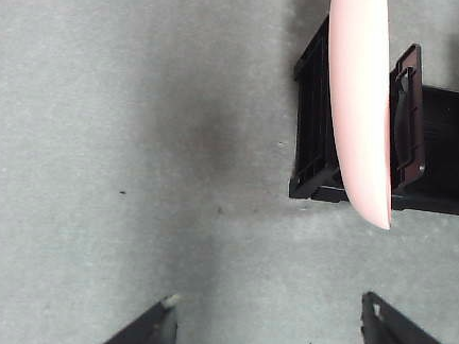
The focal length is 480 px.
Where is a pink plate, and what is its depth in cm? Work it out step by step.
Pixel: (358, 17)
Edges: (330, 83), (387, 83)
Span in pixels = 387 - 330 = 57 px
Actual span ~ 2.9 cm
Depth = focal length * actual span / span in pixels = 480 * 2.9 / 57 = 24.4 cm
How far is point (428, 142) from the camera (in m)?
0.430
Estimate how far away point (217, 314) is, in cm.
35.1
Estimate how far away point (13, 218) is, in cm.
33.4
